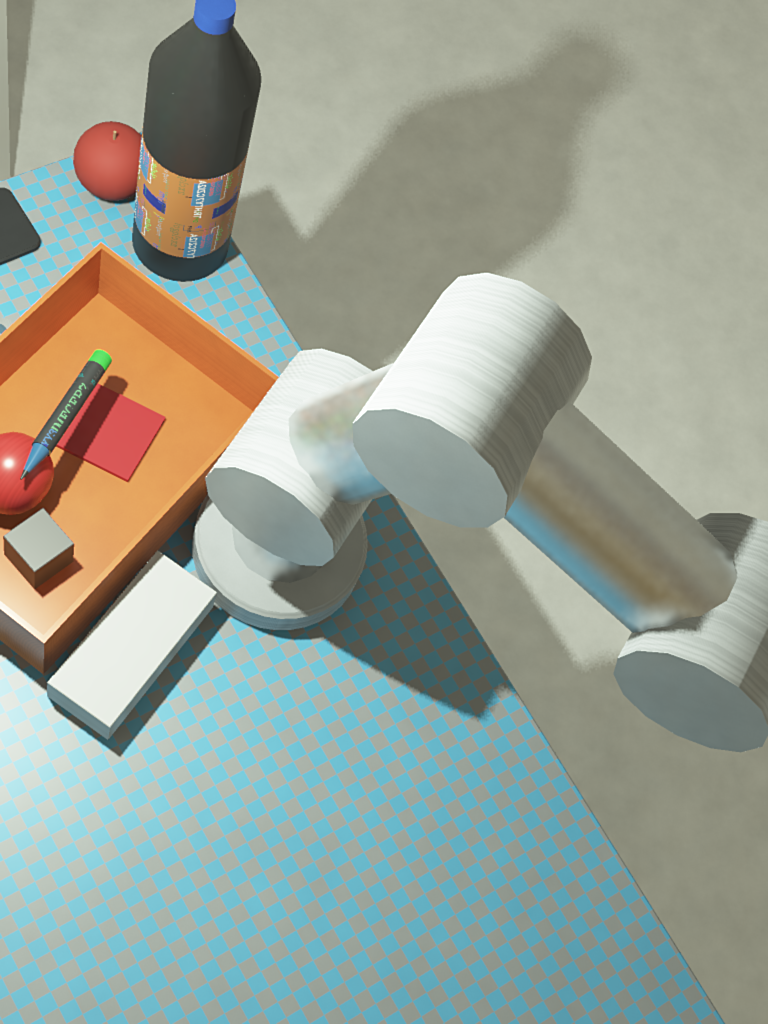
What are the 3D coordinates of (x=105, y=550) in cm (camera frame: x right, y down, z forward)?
(-22.9, 3.2, 129.1)

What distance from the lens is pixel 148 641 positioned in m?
1.233

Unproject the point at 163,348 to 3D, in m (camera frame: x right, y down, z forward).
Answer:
(-0.194, -0.144, 1.379)

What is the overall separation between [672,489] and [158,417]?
988 millimetres

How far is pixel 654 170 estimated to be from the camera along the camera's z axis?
7.746 feet

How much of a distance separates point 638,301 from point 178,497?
3.863ft

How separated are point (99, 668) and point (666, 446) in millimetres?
1148

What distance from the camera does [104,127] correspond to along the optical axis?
1.391 meters

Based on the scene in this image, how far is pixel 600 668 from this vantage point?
2.007 metres

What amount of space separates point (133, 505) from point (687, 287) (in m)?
1.213

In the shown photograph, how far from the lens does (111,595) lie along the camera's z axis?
1.265 metres

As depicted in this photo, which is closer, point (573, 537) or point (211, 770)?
point (573, 537)

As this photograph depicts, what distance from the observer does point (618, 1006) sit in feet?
4.020

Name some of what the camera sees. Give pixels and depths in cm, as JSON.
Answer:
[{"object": "marker", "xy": [67, 409], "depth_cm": 125.7}, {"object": "block", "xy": [38, 548], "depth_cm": 123.9}]

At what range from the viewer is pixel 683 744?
198.7cm

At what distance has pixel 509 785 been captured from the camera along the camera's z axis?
50.45 inches

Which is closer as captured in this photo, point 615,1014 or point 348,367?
point 348,367
